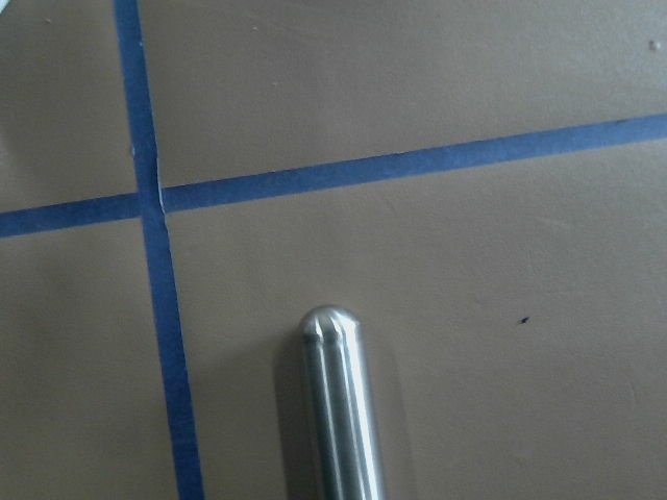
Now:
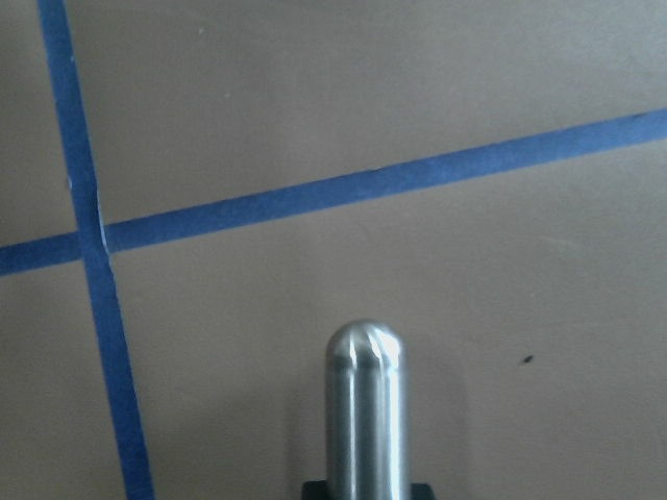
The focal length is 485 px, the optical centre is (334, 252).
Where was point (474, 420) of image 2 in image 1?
[476, 371]
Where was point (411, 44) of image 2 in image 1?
[434, 50]
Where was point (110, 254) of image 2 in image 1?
[166, 213]
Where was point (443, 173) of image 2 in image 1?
[457, 159]
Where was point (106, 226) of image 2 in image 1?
[164, 189]
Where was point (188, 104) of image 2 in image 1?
[241, 89]
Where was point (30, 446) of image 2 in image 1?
[81, 381]
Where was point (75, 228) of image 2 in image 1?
[136, 189]
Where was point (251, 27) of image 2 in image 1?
[300, 27]
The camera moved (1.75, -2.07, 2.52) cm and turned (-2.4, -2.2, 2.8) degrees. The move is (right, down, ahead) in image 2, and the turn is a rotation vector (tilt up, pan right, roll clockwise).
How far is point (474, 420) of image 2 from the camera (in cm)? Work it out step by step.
Match in image 1: (476, 371)
Lens distortion: small
Without the rotation = (476, 371) rotated by (2.4, 2.2, -2.8) degrees = (500, 343)
Disparity in y = 343 - 420 = -77 px
Pixels from centre = 343 - 252 = 91 px
Depth = (focal length · move down - pixels from centre · move ahead) / disparity = (485 · (-2.07) - 91 · 2.52) / (-77) = (-1003.95 - 229.32) / (-77) = -1233.27 / (-77) = 16.0 cm
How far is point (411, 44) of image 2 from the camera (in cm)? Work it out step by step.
Match in image 1: (434, 50)
Lens distortion: small
Without the rotation = (434, 50) rotated by (2.4, 2.2, -2.8) degrees = (445, 19)
Disparity in x = 445 - 411 = 34 px
Pixels from centre = 445 - 334 = 111 px
Depth = (focal length · move right - pixels from centre · move ahead) / disparity = (485 · 1.75 - 111 · 2.52) / 34 = (848.75 - 279.72) / 34 = 569.03 / 34 = 16.7 cm
